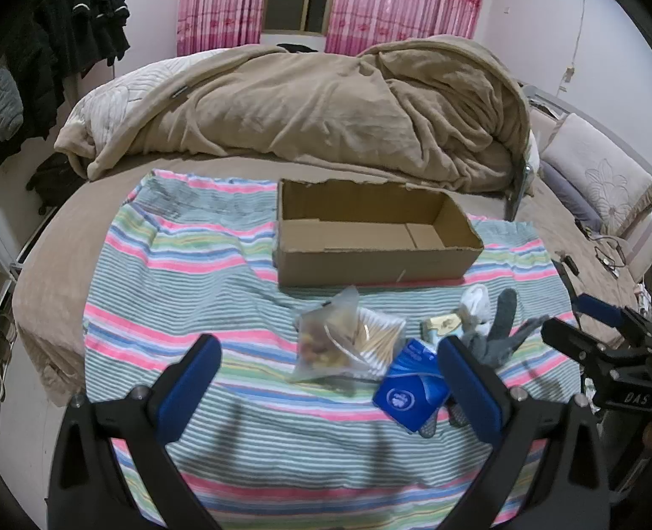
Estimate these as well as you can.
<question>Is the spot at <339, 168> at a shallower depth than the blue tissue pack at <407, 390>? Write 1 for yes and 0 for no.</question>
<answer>0</answer>
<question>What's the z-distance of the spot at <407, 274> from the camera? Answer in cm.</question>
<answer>Maybe 30.4 cm.</answer>
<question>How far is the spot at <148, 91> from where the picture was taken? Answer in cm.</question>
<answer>Looks like 37.8 cm.</answer>
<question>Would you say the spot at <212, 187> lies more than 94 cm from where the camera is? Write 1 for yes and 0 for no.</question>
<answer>0</answer>
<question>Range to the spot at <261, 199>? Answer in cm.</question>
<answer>Close to 38.3 cm.</answer>
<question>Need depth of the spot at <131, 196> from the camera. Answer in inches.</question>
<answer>The depth is 12.3 in.</answer>
